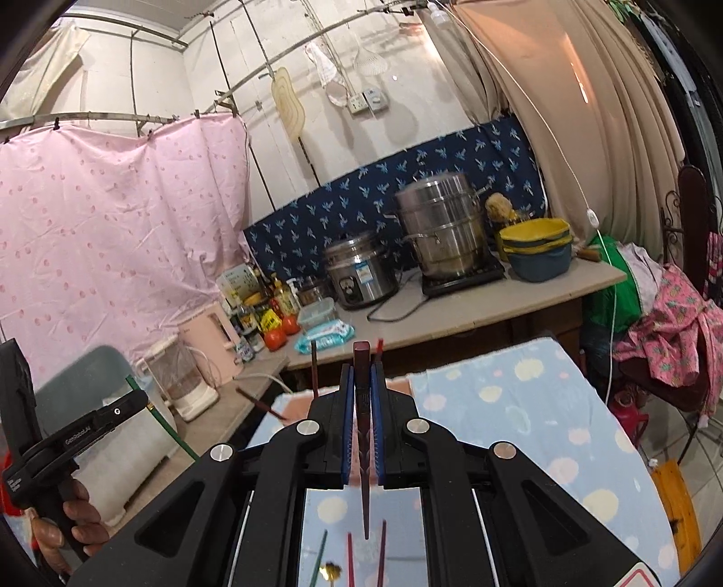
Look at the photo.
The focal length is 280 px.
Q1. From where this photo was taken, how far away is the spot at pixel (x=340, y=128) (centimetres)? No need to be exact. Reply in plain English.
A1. Roughly 117 cm.

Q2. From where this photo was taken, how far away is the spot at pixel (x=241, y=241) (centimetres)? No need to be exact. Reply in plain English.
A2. Roughly 135 cm.

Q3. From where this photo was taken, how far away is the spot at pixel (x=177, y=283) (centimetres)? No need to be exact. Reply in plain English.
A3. Roughly 91 cm.

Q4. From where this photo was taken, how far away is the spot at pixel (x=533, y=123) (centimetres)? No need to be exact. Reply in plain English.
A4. Roughly 77 cm.

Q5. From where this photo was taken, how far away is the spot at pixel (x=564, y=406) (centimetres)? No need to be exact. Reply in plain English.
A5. Roughly 34 cm.

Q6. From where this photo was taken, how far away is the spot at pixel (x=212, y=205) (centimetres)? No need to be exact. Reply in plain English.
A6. Roughly 111 cm.

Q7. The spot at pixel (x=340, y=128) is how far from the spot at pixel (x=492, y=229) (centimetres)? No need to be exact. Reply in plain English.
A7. roughly 86 cm

